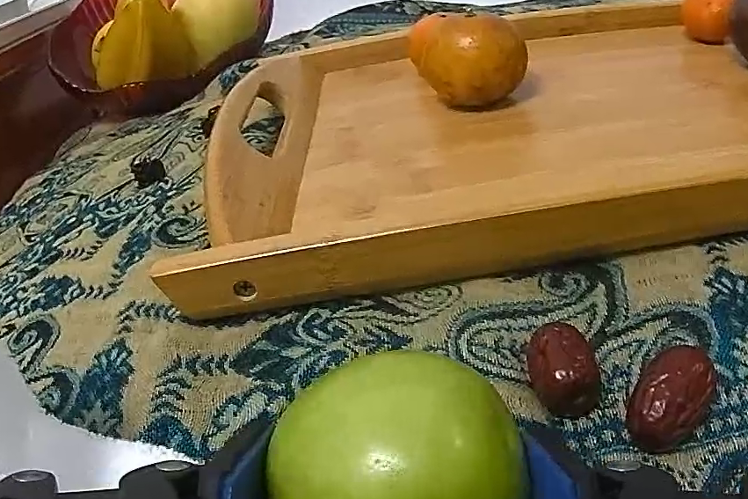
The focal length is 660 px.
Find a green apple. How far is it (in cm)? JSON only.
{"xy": [397, 471], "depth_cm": 11.2}
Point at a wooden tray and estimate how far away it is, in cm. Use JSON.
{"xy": [582, 216], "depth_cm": 20.7}
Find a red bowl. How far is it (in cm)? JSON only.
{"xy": [81, 62], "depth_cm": 52.9}
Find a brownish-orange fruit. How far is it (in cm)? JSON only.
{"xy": [476, 62], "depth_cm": 29.9}
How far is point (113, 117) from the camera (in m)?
0.536
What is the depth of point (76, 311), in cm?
25.8
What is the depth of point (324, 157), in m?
0.305
